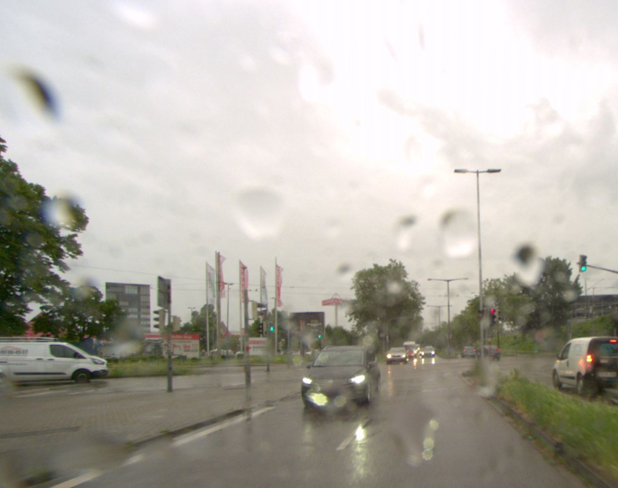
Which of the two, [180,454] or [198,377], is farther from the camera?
[198,377]

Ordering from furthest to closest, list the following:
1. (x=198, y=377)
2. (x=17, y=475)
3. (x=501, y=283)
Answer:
1. (x=501, y=283)
2. (x=198, y=377)
3. (x=17, y=475)

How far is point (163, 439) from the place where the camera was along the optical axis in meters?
8.73

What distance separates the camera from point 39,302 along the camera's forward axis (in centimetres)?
5364

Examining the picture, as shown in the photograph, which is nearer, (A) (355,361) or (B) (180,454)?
(B) (180,454)

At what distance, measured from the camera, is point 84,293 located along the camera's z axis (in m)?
54.9

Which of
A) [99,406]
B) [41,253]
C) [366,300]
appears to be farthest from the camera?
[366,300]

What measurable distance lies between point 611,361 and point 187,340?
152 ft

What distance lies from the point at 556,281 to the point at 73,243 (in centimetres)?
6602

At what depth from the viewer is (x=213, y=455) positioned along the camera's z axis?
745 centimetres

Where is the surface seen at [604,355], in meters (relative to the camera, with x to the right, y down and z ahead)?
(7.85, 2.75, 10.36)

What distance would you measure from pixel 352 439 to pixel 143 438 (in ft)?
12.5

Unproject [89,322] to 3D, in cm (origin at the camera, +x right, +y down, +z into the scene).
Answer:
(-2213, 889, 5477)

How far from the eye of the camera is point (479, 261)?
2170cm

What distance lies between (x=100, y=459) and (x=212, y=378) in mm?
17906

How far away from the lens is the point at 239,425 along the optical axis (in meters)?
10.6

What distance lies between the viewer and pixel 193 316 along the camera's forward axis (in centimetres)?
7768

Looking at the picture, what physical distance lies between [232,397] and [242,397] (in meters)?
0.33

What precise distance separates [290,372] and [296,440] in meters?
20.0

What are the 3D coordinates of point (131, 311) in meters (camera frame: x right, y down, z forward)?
(-18.84, 8.02, 56.87)

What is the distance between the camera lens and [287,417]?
11.1 meters

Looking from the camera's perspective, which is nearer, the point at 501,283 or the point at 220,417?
the point at 220,417

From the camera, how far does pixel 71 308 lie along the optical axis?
177 ft
